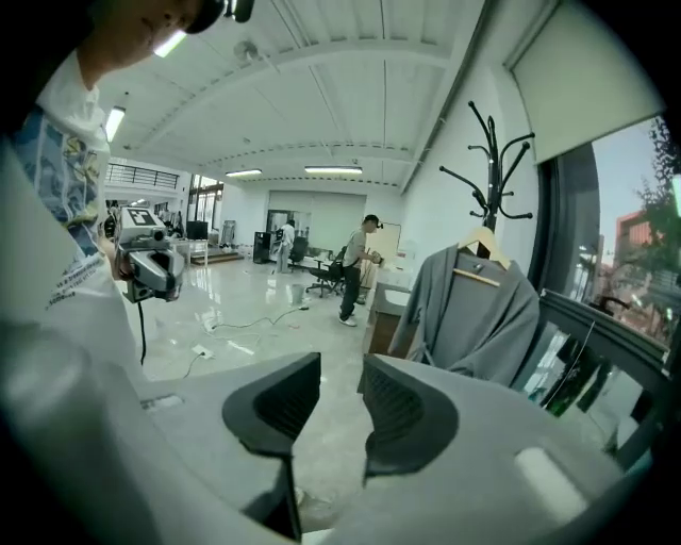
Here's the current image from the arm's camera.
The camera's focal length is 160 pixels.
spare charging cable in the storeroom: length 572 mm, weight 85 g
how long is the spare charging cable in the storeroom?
the spare charging cable is 572 mm long.
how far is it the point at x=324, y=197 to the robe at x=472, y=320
4.96 metres
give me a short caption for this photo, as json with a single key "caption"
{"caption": "a grey robe hanging on a black coat stand in a bright workshop"}
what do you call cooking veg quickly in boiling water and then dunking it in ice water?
blanching
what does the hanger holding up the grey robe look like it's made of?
it looks like it's made of light-coloured wood.
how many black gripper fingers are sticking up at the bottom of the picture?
two fingers
